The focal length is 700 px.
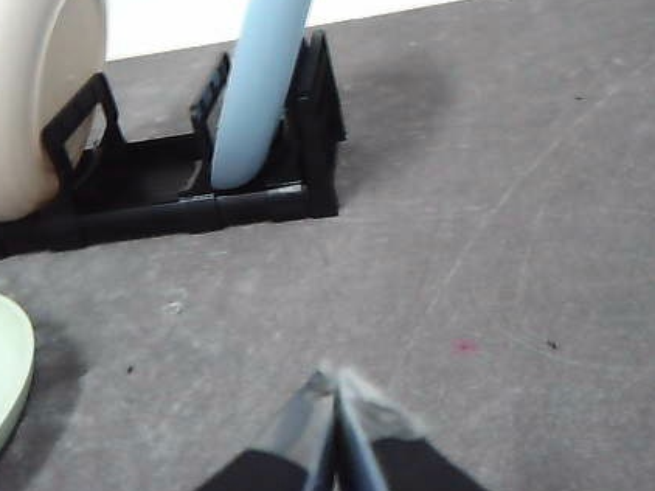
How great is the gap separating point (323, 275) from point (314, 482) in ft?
0.911

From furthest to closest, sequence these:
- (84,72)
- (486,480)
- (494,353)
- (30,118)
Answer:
(84,72)
(30,118)
(494,353)
(486,480)

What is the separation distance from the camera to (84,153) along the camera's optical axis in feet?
1.650

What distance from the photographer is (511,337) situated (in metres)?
0.307

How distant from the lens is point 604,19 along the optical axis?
0.602 m

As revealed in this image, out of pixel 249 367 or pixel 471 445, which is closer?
pixel 471 445

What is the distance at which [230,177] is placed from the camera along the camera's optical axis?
1.339 ft

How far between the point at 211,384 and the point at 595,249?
0.197 meters

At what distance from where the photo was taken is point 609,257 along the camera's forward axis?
1.108ft

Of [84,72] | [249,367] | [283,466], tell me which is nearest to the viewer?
[283,466]

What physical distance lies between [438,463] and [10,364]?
305 mm

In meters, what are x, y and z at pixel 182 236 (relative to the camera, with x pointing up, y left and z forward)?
(0.005, 0.091, 0.439)

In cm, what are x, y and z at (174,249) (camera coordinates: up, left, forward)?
(-0.2, 9.4, 43.0)

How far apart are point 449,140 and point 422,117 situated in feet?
0.158

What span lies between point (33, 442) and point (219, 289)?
0.117 meters

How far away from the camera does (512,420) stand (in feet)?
0.884

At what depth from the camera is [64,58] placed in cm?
43.5

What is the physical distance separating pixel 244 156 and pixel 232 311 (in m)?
0.089

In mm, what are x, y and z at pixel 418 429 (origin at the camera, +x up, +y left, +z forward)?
(-73, -36, 275)

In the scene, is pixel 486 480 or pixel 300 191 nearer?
pixel 486 480

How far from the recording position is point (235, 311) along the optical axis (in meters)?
0.364

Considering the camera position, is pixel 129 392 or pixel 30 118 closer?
pixel 129 392

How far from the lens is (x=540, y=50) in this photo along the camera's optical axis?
57.5cm
